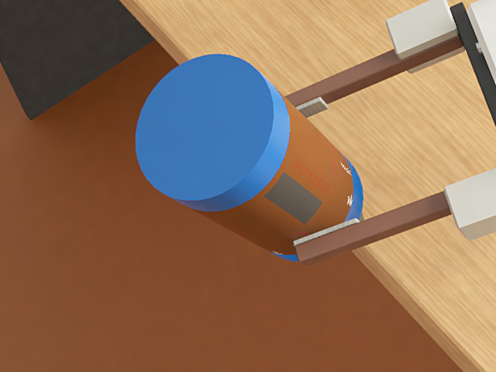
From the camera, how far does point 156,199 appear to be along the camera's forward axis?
160.0 cm

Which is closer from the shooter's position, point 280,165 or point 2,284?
point 280,165

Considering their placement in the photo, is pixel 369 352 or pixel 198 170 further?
pixel 369 352

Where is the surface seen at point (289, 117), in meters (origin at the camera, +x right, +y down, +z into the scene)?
(0.015, -0.025, 0.306)

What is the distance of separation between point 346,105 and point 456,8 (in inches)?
10.93

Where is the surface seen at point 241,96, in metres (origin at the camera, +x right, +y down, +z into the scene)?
(-0.002, -0.032, 0.299)

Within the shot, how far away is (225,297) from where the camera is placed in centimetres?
151.6

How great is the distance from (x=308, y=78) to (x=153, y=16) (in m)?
0.14

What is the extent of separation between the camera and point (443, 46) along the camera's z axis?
0.35 m

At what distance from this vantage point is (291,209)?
325 millimetres

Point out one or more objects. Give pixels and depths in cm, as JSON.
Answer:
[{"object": "bottle", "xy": [243, 155], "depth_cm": 29.2}]

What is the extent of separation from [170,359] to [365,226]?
1.18 meters

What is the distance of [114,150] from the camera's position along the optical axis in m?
1.65

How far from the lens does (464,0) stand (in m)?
0.67

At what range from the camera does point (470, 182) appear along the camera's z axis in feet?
1.05

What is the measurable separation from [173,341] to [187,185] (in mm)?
1221

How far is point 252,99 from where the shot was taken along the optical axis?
29.7 centimetres

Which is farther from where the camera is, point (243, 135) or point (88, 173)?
point (88, 173)
